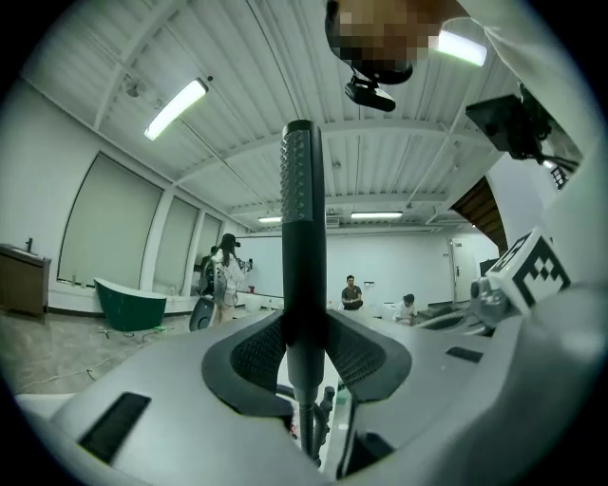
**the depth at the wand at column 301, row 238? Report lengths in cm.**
9.6 cm.

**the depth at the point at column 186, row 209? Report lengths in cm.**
439.8 cm.

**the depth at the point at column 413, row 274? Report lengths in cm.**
536.9 cm.

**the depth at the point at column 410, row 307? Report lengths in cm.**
396.2 cm.

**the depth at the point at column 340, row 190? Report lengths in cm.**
505.4 cm.

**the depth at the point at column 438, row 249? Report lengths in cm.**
535.5 cm.

